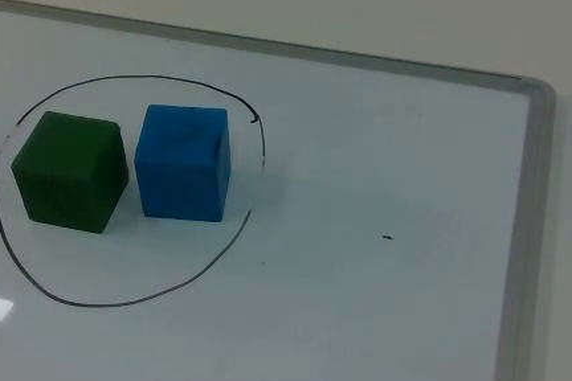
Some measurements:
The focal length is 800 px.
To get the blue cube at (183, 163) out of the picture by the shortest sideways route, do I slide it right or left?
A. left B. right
A. left
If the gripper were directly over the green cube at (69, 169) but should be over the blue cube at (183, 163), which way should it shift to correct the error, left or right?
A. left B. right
B. right
